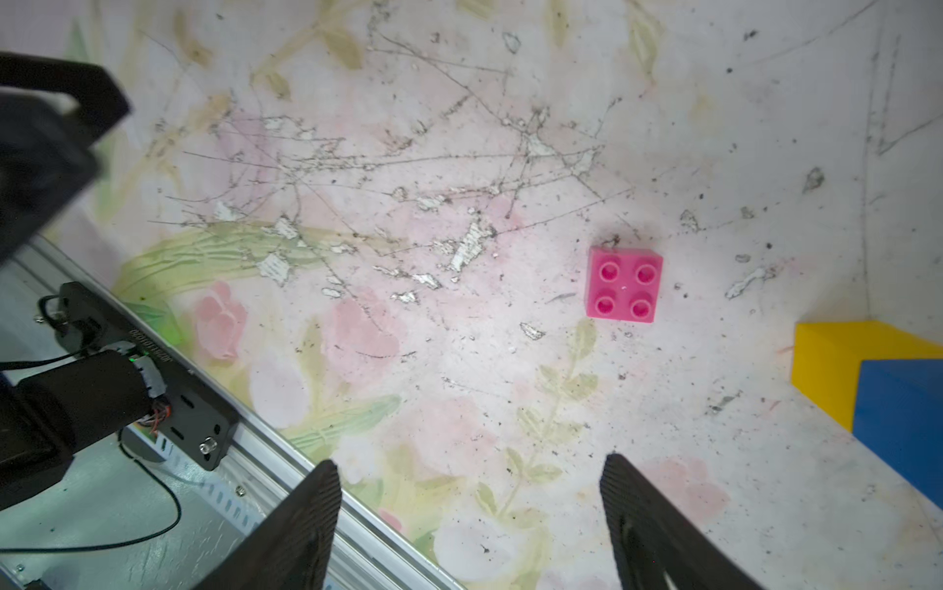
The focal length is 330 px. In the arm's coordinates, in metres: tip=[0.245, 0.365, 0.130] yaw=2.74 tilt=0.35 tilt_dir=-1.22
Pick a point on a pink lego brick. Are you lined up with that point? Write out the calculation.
Pink lego brick: at (624, 284)
Going straight down, the gripper lands at: (514, 336)
Offset right in the image ≈ 0.055 m
Offset up in the image ≈ 0.037 m
Image right, in the arm's axes = (cos(yaw), sin(yaw)) = (cos(2.74), sin(2.74)) = (-0.920, 0.391)
Image up, in the arm's axes = (-sin(yaw), cos(yaw)) = (-0.391, -0.920)
Move = offset right · image right + offset up · image up = 0.055 · (-0.920, 0.391) + 0.037 · (-0.391, -0.920) = (-0.065, -0.013) m
Goal = tip + move = (0.245, 0.365) + (-0.065, -0.013) = (0.180, 0.352) m
Distance to move = √((-0.065)² + (-0.013)²) = 0.066 m
Lined up (within 0.02 m)? 0.066 ≥ 0.02, so no
